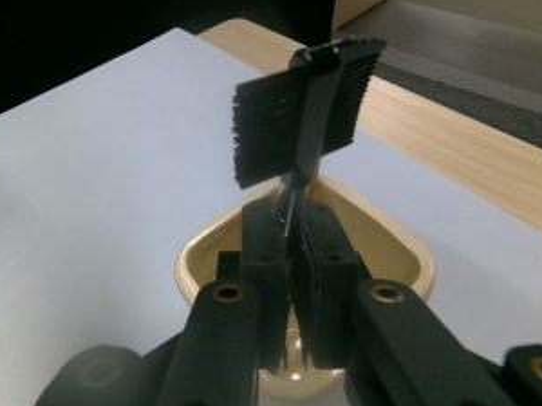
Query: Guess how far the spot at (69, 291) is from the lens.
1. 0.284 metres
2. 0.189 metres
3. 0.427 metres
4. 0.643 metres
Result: 1
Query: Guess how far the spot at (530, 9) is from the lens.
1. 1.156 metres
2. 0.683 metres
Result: 1
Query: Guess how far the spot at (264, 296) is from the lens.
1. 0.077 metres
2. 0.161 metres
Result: 1
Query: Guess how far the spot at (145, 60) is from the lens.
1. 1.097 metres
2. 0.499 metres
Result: 2
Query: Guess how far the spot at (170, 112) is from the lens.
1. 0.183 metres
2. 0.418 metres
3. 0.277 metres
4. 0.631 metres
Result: 2
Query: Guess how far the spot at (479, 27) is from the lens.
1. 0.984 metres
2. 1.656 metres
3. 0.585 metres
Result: 2
